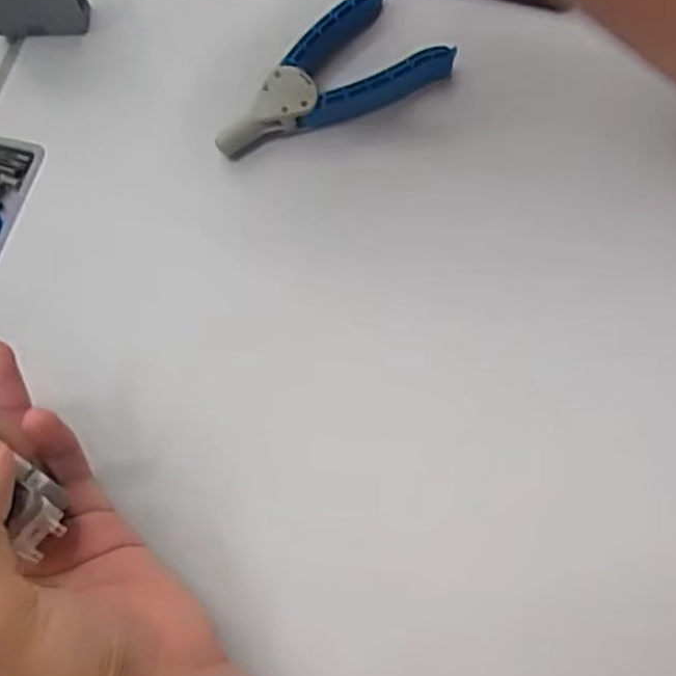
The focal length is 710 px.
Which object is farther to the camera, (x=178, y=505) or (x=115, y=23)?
(x=115, y=23)

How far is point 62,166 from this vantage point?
413mm

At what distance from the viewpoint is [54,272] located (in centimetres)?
39.4

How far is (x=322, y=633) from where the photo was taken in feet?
1.003

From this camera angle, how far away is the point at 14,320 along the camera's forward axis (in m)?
0.381

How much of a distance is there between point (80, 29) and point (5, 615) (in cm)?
34.4

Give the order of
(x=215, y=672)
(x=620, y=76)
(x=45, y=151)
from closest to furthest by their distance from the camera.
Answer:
(x=215, y=672) < (x=620, y=76) < (x=45, y=151)

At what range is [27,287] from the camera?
390 millimetres

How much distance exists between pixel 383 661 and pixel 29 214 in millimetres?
296

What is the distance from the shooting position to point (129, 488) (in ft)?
1.084

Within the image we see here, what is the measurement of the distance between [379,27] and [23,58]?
202mm

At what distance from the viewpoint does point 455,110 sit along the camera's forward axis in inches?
15.63

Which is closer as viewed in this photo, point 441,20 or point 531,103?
point 531,103

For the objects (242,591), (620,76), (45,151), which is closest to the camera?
(242,591)

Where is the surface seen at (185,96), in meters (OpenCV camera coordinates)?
(-0.082, -0.128, 0.423)

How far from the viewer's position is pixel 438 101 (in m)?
0.401

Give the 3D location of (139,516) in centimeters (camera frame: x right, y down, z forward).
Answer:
(-9.0, 8.4, 32.3)

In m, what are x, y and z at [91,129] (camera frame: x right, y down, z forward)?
(-0.132, -0.109, 0.420)

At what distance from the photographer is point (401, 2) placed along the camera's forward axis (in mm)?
426

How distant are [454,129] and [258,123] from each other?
0.103 m

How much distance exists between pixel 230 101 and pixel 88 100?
8.2 cm

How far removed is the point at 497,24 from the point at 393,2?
0.198ft
